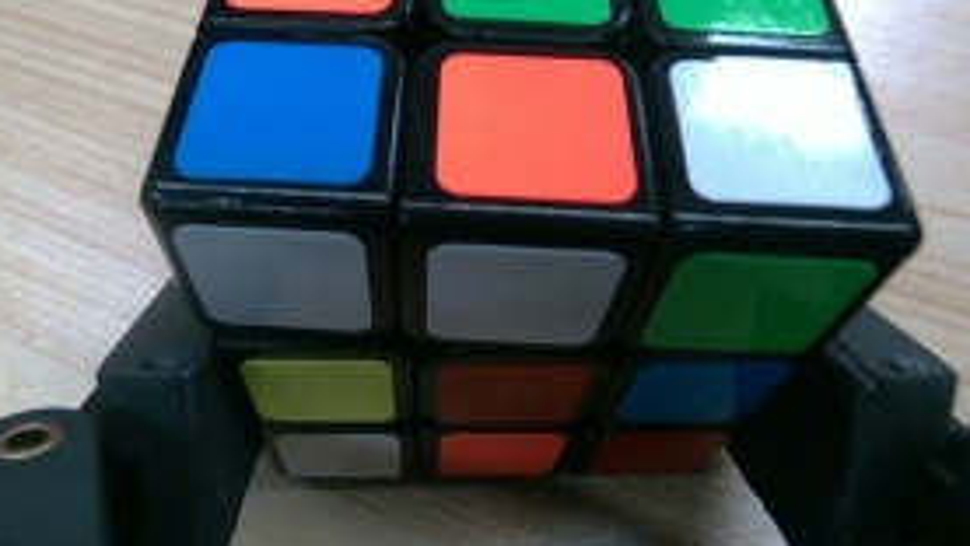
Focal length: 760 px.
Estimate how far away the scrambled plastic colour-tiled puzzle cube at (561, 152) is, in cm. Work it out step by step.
Actual size: about 5.3 cm
Endpoints: (155, 152), (887, 152)
Size in the image = 887 - 155 = 732 px
Distance from the camera = focal length * actual size / size in the image = 760 * 5.3 / 732 = 5.5 cm
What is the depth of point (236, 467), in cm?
7.6
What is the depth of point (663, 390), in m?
0.071
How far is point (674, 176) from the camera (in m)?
0.054
